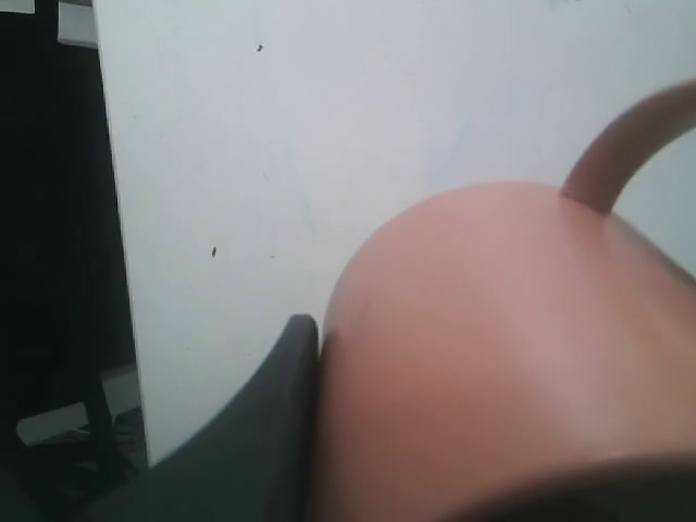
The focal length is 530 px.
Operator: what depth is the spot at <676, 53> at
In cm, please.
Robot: 23.1 centimeters
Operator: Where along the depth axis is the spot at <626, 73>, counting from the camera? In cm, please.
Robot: 23.3 centimeters
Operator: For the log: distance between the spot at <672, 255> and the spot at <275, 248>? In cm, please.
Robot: 17.3 centimeters
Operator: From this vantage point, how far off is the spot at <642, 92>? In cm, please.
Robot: 23.2 centimeters
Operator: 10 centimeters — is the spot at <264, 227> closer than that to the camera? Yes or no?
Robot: No
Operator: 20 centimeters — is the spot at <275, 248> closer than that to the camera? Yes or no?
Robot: No
